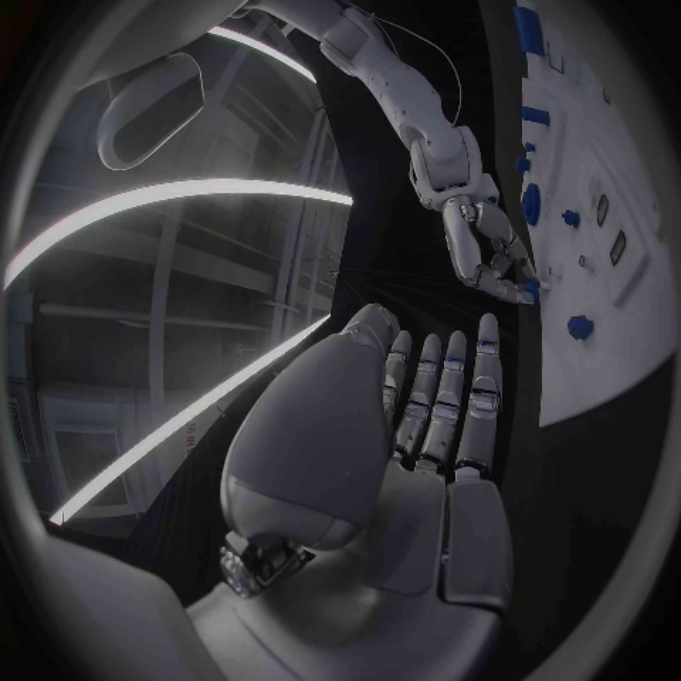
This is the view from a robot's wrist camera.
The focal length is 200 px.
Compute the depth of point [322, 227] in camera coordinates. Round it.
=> ~2.78 m
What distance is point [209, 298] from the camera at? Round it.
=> ~1.78 m
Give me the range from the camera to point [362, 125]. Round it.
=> ~1.00 m
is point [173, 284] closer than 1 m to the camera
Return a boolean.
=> False
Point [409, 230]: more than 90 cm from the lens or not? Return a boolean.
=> True
